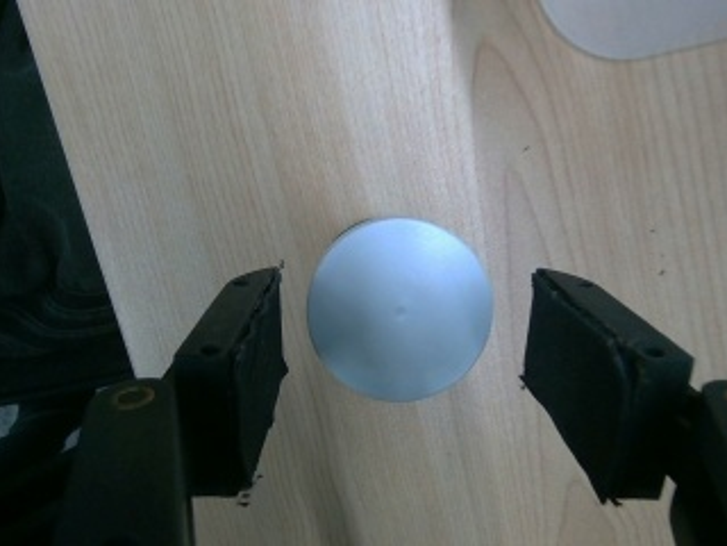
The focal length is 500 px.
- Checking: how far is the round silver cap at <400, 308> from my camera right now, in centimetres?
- The round silver cap at <400, 308> sits about 10.8 centimetres away.
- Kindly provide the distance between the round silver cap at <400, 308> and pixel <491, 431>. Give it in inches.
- About 3.2 inches.
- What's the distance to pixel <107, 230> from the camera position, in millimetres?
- It's roughly 154 millimetres from the lens.
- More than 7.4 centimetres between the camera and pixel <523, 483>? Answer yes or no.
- Yes.
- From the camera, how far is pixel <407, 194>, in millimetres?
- 156 millimetres.
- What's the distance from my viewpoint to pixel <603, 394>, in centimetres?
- About 7.5 centimetres.
